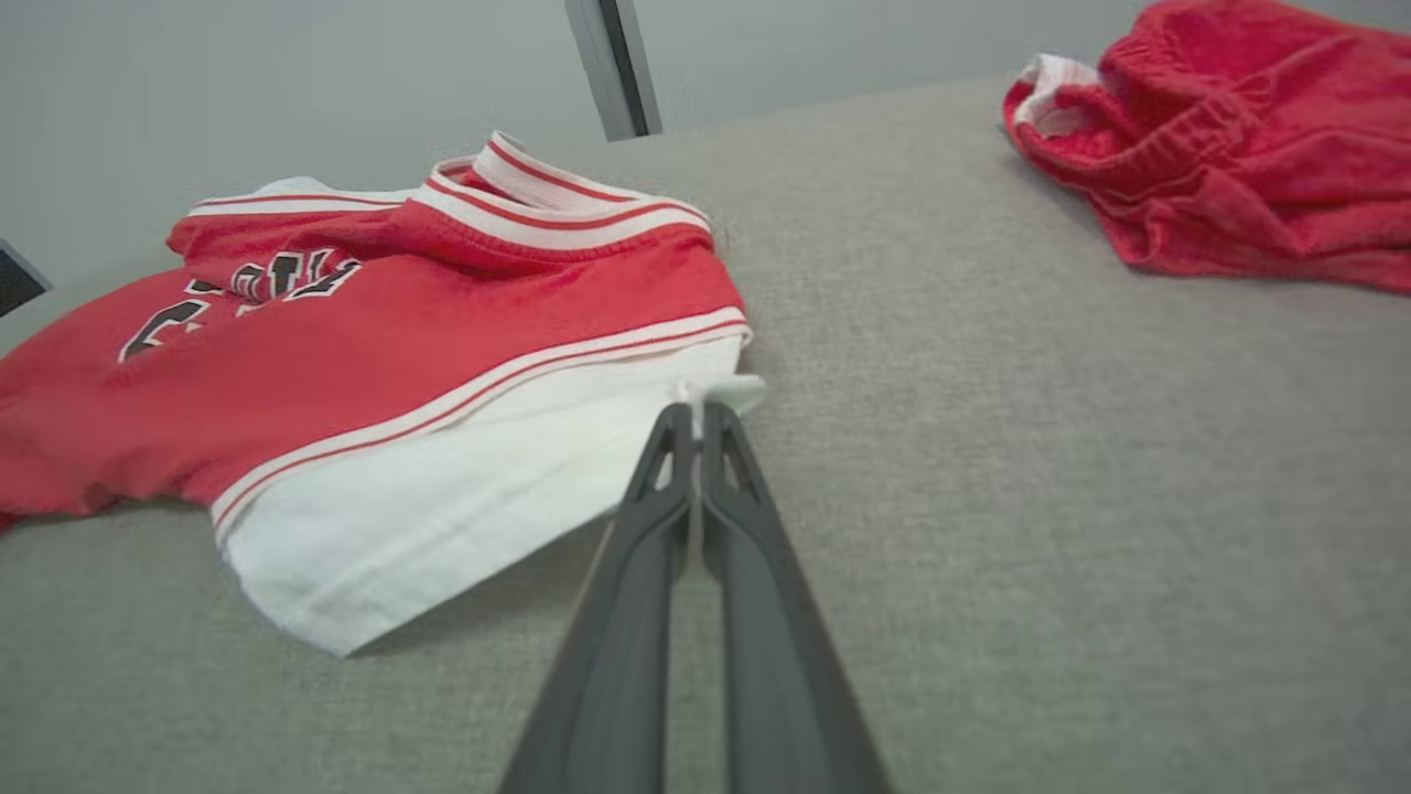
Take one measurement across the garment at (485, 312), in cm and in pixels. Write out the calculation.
True span ≈ 21.3 cm
Edges: (147, 497), (684, 204)
Span in pixels = √((684 - 147)² + (497 - 204)²) = 612 px
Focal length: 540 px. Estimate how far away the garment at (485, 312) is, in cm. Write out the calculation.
Depth = focal length × true span / span in pixels = 540 × 21.3 / 612 = 18.8 cm
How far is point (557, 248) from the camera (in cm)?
21.2
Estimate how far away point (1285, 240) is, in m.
0.147
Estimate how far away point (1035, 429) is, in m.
0.139
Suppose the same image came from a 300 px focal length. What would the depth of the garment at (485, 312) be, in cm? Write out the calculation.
Depth = focal length × true span / span in pixels = 300 × 21.3 / 612 = 10.4 cm
